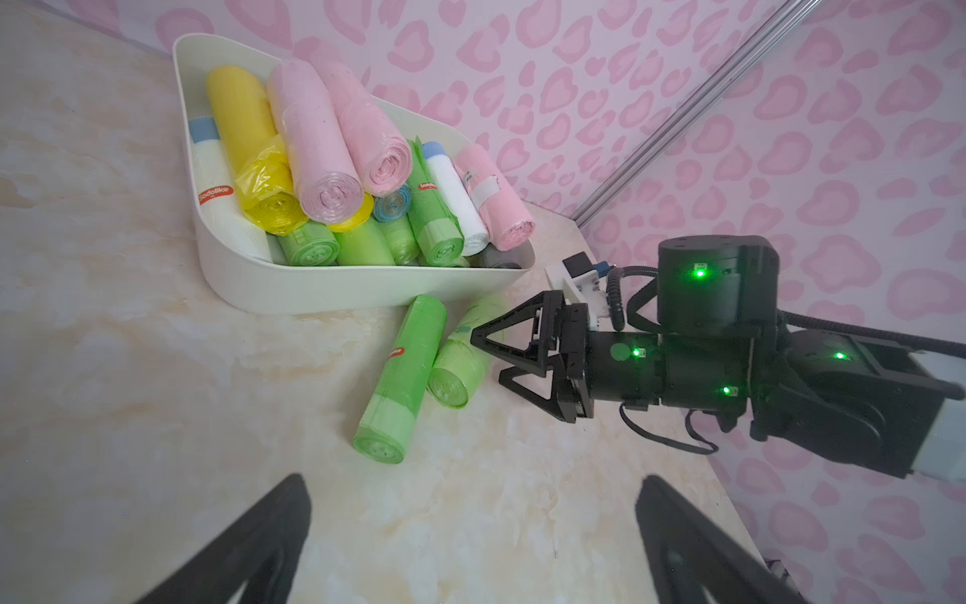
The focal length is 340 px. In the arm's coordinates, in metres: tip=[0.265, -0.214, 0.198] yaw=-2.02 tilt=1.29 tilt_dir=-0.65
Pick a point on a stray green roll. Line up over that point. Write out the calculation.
Stray green roll: at (387, 422)
Spot straight below the gripper: (298, 574)
Error right in the picture ≈ 0.026 m
Error up in the picture ≈ 0.084 m
Picture right, in the arm's axes = (cos(yaw), sin(yaw)) = (cos(-2.02), sin(-2.02)) = (-0.434, -0.901)
Picture up, in the arm's axes = (-sin(yaw), cos(yaw)) = (0.901, -0.434)
Move = error right × picture right + error up × picture up = 0.026 × (-0.434, -0.901) + 0.084 × (0.901, -0.434) = (0.064, -0.060) m
Target = tip + move = (0.265, -0.214) + (0.064, -0.060) = (0.329, -0.274) m
Distance to move = √(0.064² + (-0.060)²) = 0.088 m
Already lined up (within 0.02 m)? 0.088 ≥ 0.02, so no
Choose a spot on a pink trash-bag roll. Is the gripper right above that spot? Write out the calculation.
Pink trash-bag roll: at (323, 170)
Spot straight below the gripper: (298, 574)
Error right in the picture ≈ -0.080 m (measured in the arm's xy plane; from this camera angle, the point appears right of the landing spot)
Error up in the picture ≈ 0.202 m
Picture right, in the arm's axes = (cos(yaw), sin(yaw)) = (cos(-2.02), sin(-2.02)) = (-0.434, -0.901)
Picture up, in the arm's axes = (-sin(yaw), cos(yaw)) = (0.901, -0.434)
Move = error right × picture right + error up × picture up = -0.080 × (-0.434, -0.901) + 0.202 × (0.901, -0.434) = (0.217, -0.016) m
Target = tip + move = (0.265, -0.214) + (0.217, -0.016) = (0.482, -0.230) m
Distance to move = √(0.217² + (-0.016)²) = 0.218 m
Lined up (within 0.02 m)? 0.218 ≥ 0.02, so no
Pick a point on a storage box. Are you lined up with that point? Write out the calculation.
Storage box: at (256, 286)
Spot straight below the gripper: (298, 574)
Error right in the picture ≈ -0.089 m
Error up in the picture ≈ 0.143 m
Picture right, in the arm's axes = (cos(yaw), sin(yaw)) = (cos(-2.02), sin(-2.02)) = (-0.434, -0.901)
Picture up, in the arm's axes = (-sin(yaw), cos(yaw)) = (0.901, -0.434)
Move = error right × picture right + error up × picture up = -0.089 × (-0.434, -0.901) + 0.143 × (0.901, -0.434) = (0.167, 0.018) m
Target = tip + move = (0.265, -0.214) + (0.167, 0.018) = (0.432, -0.196) m
Distance to move = √(0.167² + 0.018²) = 0.168 m
Lined up (within 0.02 m)? 0.168 ≥ 0.02, so no
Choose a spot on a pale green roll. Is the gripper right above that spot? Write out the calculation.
Pale green roll: at (397, 229)
Spot straight below the gripper: (298, 574)
Error right in the picture ≈ -0.002 m
Error up in the picture ≈ 0.274 m
Picture right, in the arm's axes = (cos(yaw), sin(yaw)) = (cos(-2.02), sin(-2.02)) = (-0.434, -0.901)
Picture up, in the arm's axes = (-sin(yaw), cos(yaw)) = (0.901, -0.434)
Move = error right × picture right + error up × picture up = -0.002 × (-0.434, -0.901) + 0.274 × (0.901, -0.434) = (0.248, -0.117) m
Target = tip + move = (0.265, -0.214) + (0.248, -0.117) = (0.513, -0.331) m
Distance to move = √(0.248² + (-0.117)²) = 0.274 m
Lined up (within 0.02 m)? 0.274 ≥ 0.02, so no
